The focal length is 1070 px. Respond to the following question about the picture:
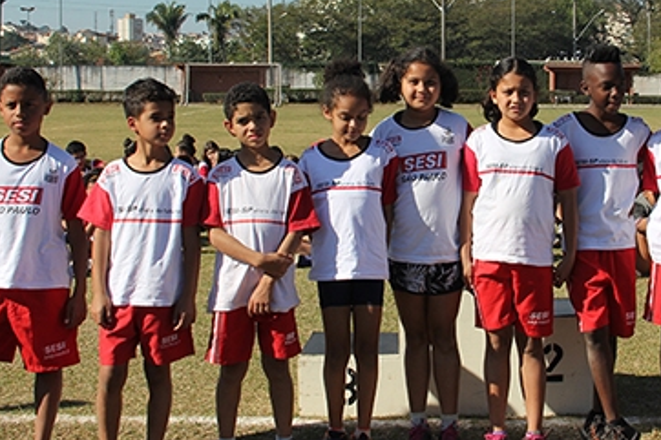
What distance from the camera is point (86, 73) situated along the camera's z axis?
66687 mm

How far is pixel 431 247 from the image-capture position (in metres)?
5.03

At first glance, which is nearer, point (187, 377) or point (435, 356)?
point (435, 356)

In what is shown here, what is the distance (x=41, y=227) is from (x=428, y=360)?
74.5 inches

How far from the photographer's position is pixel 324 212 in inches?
198

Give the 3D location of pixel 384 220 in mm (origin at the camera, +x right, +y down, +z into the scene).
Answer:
(254, 0, 5043)

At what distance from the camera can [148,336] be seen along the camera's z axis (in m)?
4.92

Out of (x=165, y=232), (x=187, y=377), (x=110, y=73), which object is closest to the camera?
(x=165, y=232)

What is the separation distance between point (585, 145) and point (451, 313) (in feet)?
3.42

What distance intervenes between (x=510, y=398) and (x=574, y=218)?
3.86ft

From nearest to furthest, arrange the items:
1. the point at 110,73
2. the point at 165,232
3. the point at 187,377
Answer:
the point at 165,232 < the point at 187,377 < the point at 110,73

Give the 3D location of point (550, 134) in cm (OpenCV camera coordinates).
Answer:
(104, -40, 499)

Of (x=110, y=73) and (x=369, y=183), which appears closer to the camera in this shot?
(x=369, y=183)

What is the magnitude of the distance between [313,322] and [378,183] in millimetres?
3381

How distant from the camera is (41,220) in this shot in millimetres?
5002

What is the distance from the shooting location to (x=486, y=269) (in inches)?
197

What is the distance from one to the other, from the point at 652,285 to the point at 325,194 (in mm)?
1647

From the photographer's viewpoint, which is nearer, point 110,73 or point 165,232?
point 165,232

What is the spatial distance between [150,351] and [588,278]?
2046mm

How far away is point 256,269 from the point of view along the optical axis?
4.91 metres

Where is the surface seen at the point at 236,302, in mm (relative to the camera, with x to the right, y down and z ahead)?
(-420, 370, 4963)

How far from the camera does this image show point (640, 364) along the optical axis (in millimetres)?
6496

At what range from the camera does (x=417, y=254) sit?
5.04 m
